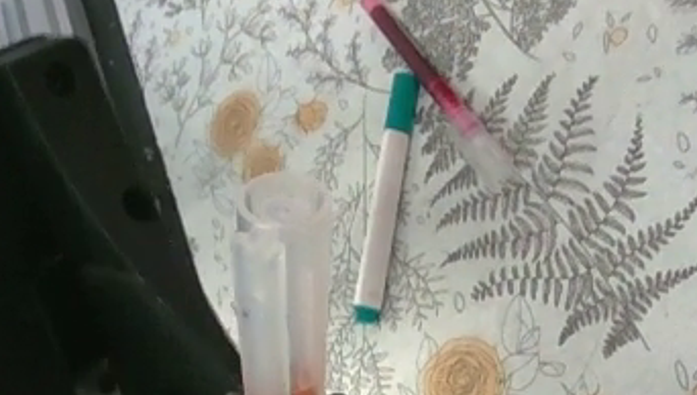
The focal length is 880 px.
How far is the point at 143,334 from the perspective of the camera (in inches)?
7.65

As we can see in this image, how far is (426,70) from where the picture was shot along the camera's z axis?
43.0 centimetres

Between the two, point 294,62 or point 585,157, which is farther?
point 294,62

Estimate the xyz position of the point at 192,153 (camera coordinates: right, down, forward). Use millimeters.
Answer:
(-93, -25, 522)

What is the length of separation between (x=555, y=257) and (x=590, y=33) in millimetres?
100

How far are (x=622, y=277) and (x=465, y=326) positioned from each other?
68 mm

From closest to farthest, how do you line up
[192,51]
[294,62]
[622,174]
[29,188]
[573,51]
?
[29,188], [622,174], [573,51], [294,62], [192,51]

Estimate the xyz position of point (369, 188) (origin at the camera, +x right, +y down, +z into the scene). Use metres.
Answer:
(0.010, -0.003, 0.436)

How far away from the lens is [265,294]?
0.102m

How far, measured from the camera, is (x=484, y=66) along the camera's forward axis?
0.421 m

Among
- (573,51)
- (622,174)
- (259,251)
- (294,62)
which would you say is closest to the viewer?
(259,251)

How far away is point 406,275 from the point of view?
1.328 ft

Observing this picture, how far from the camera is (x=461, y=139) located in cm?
40.7

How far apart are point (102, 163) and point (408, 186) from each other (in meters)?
0.242

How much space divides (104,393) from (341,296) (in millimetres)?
214

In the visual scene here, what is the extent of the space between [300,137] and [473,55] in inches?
4.03

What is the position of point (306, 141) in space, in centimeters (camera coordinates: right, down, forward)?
(-2.3, -2.8, 47.1)

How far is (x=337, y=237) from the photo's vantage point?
17.17 inches

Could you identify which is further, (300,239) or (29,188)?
(29,188)

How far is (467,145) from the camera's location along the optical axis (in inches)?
15.83

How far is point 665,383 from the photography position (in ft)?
1.061

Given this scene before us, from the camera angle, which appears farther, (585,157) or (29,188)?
(585,157)

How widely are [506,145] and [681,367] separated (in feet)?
0.410
